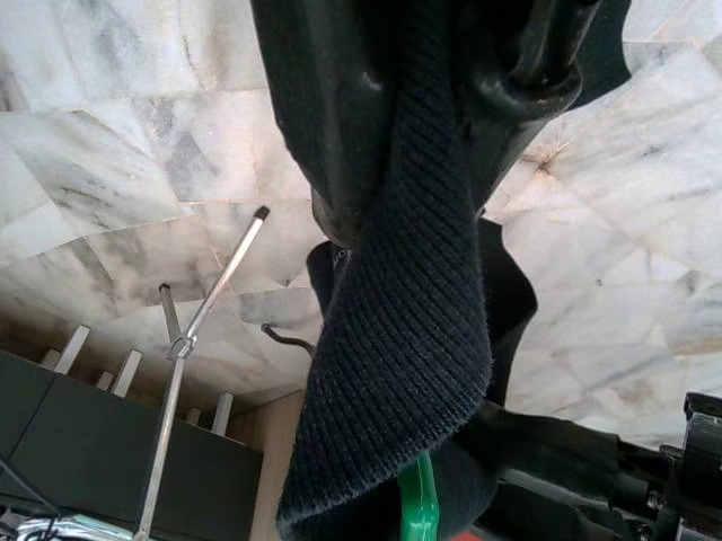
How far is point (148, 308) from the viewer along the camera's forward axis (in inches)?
51.30

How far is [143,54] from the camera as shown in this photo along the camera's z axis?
77.4cm

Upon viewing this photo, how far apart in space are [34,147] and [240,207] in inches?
16.65

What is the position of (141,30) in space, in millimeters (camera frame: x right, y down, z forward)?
(-368, -421, 747)

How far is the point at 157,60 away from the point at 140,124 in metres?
0.14

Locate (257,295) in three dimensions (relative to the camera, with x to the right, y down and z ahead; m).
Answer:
(-0.286, 0.042, 1.251)

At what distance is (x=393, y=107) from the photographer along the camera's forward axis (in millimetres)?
59

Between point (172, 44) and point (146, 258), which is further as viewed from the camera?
point (146, 258)

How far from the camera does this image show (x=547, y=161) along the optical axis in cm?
94.1

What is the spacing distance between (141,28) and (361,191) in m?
0.87

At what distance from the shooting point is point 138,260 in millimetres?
1151

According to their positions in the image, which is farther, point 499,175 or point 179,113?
point 179,113

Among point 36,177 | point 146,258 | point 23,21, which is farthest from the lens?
point 146,258

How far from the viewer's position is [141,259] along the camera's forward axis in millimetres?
1147

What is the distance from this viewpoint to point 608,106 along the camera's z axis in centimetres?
84.1

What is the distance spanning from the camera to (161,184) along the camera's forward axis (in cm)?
96.8

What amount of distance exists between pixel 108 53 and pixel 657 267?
131.7 cm

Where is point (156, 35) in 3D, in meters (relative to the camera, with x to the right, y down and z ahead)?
(-0.346, -0.417, 0.753)

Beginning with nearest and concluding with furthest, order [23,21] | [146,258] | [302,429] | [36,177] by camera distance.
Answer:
[302,429] < [23,21] < [36,177] < [146,258]

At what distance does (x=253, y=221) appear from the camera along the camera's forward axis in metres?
1.01

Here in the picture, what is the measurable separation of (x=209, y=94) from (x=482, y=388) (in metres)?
0.90

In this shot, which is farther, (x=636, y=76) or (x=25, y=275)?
(x=25, y=275)

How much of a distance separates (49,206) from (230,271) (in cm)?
45.3
